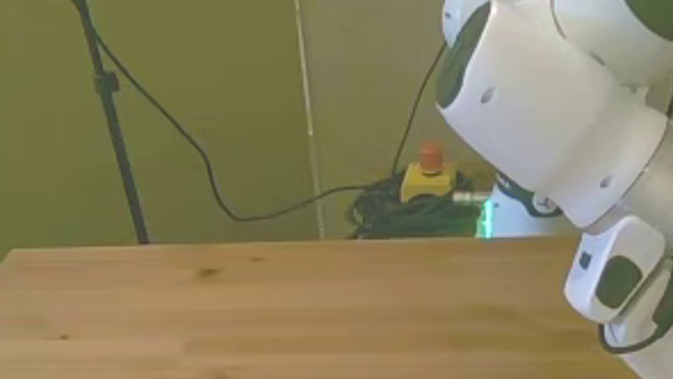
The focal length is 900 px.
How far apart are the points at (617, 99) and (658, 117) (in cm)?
3.0
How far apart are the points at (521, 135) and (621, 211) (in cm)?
7.5
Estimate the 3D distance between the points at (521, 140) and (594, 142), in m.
0.042
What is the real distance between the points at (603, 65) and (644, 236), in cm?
11.2
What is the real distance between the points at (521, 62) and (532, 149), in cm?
5.0
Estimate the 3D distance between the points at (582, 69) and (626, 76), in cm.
4.9
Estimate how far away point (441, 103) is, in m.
0.548
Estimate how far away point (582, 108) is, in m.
0.520
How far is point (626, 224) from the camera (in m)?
0.538
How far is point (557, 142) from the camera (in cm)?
52.3
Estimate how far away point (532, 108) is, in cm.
51.8
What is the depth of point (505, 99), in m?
0.519
